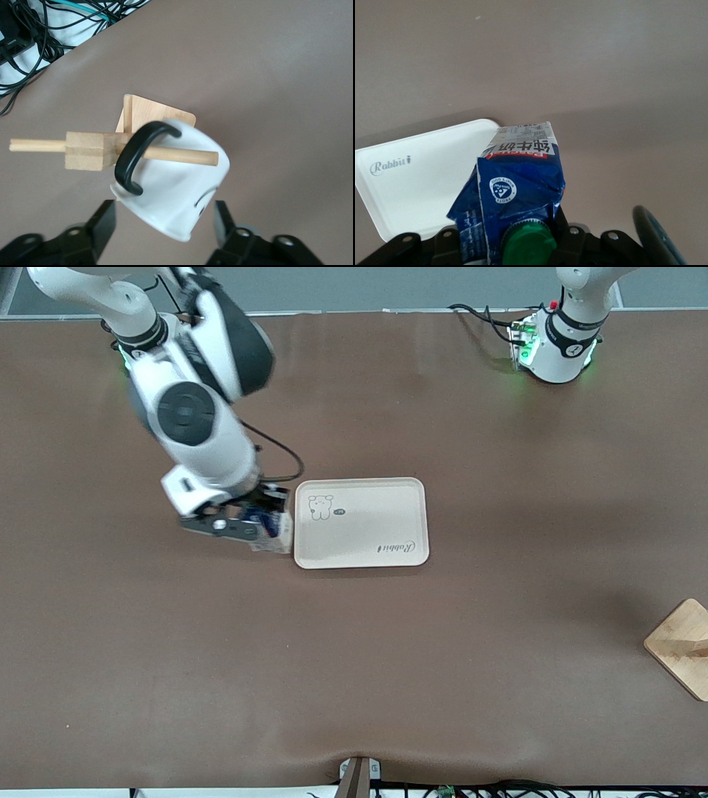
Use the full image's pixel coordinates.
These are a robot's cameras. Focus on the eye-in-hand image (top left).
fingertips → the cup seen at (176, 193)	0.029 m.
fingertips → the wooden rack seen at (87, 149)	0.077 m.
